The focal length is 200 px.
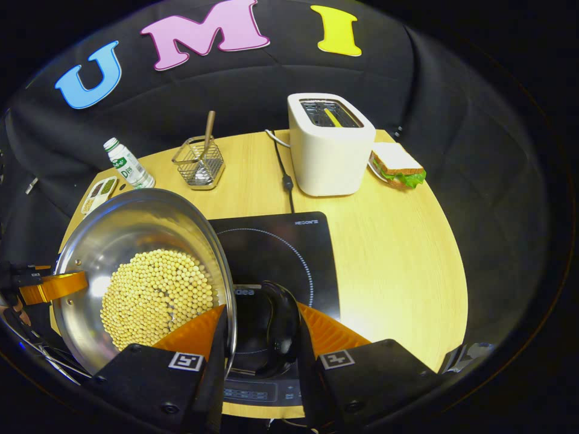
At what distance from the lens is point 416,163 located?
35.3cm

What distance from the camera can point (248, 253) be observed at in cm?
26.8

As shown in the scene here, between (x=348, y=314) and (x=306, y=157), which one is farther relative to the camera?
(x=306, y=157)

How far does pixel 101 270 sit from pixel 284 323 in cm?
26.2

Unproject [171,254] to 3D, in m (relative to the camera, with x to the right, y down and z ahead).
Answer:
(-0.136, 0.050, 0.193)

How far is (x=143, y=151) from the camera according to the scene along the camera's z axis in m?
0.59

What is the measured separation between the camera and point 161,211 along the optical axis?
0.539 feet

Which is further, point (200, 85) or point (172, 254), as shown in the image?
point (200, 85)

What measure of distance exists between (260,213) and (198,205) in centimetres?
14.8

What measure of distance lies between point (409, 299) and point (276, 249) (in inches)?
9.50

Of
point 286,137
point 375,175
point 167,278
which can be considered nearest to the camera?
point 167,278

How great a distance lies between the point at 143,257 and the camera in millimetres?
191

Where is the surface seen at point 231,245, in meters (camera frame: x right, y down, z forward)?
(-0.086, 0.047, 0.276)

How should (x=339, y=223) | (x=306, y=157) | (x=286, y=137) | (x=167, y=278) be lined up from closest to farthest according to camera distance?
(x=167, y=278)
(x=306, y=157)
(x=339, y=223)
(x=286, y=137)

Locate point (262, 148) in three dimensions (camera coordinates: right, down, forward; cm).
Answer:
(-6.9, -21.2, 49.7)

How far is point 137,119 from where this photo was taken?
459mm

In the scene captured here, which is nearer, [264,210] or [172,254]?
[172,254]

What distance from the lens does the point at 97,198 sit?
0.41m

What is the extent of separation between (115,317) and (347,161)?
1.379ft

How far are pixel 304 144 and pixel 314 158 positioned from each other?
0.03 metres

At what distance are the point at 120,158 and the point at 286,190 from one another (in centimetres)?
40.8

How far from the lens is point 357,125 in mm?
269

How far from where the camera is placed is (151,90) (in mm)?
390
